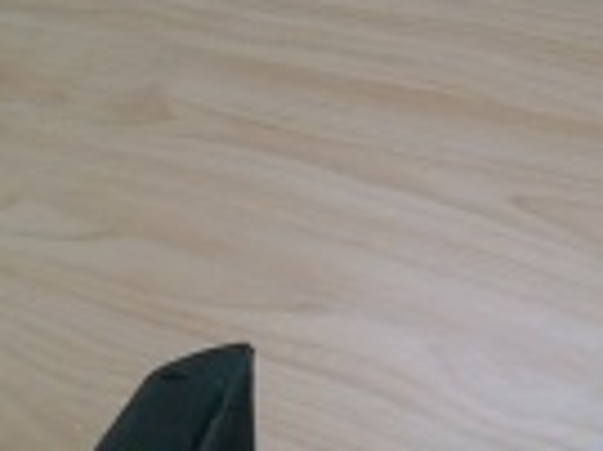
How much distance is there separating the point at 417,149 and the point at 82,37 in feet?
0.718

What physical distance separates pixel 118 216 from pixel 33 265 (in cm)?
4.0

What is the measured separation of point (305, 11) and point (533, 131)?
145 mm

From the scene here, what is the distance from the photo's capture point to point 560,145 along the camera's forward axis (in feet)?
1.105

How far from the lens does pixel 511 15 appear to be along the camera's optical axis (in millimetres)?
392

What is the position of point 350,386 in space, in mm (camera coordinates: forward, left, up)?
(305, -16, -51)

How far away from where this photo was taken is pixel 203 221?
38.5 centimetres

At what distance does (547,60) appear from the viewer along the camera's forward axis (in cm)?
36.8

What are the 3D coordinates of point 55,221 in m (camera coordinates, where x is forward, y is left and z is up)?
(0.422, 0.101, 0.001)

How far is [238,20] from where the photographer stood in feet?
1.530

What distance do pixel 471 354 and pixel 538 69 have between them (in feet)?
0.417

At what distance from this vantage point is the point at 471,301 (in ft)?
1.009

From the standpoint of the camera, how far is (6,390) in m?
0.366

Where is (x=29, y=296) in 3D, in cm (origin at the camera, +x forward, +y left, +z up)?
(39.6, 10.6, -2.9)

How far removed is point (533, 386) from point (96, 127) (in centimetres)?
25.3

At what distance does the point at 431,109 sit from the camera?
37.6cm

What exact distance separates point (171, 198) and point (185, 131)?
0.039 metres

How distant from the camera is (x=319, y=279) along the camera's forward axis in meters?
0.341
